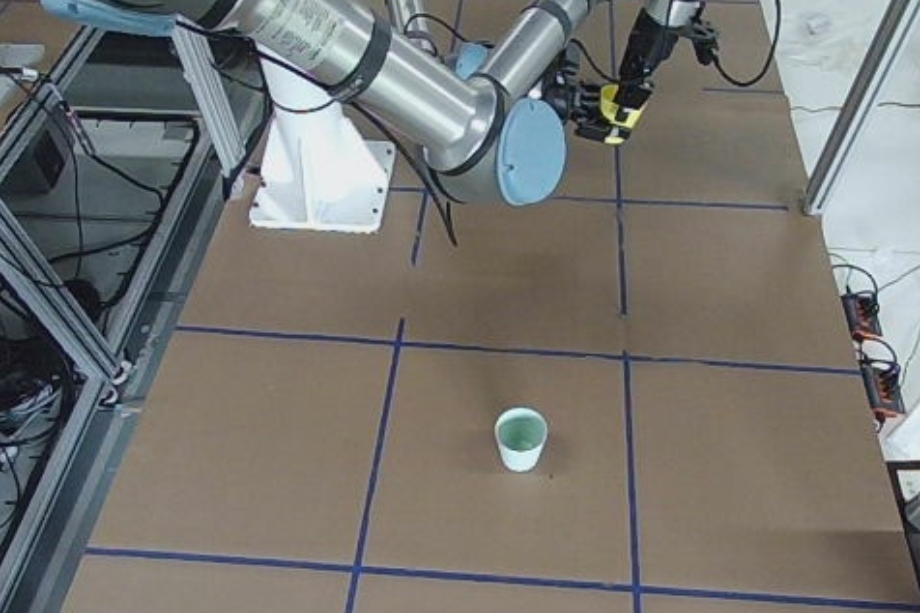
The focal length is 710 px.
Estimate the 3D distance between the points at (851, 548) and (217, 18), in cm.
103.6
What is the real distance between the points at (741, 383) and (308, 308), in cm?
77.2
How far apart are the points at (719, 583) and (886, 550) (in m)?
0.255
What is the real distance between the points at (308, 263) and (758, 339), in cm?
84.0
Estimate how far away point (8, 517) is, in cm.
183.6
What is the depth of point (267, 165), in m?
1.451
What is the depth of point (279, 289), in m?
1.323
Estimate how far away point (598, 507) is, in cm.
107.5
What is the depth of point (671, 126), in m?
1.611
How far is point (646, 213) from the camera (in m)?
1.443
